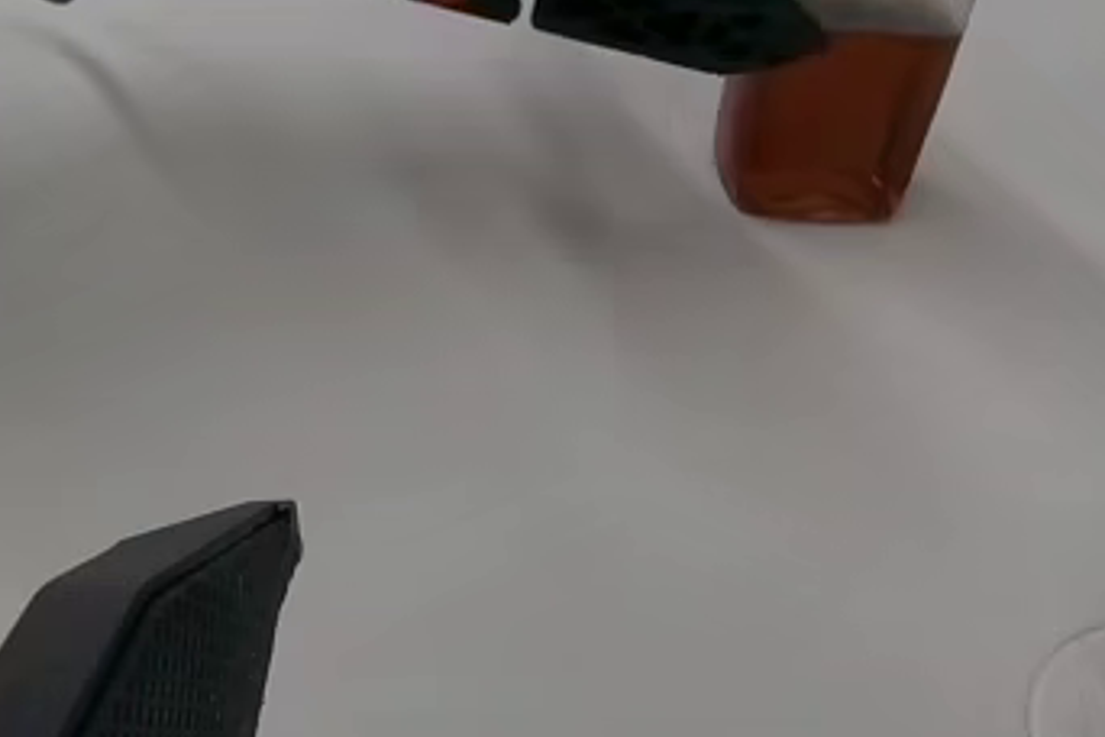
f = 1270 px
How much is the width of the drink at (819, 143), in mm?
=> 57 millimetres
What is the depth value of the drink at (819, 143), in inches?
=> 13.5 inches
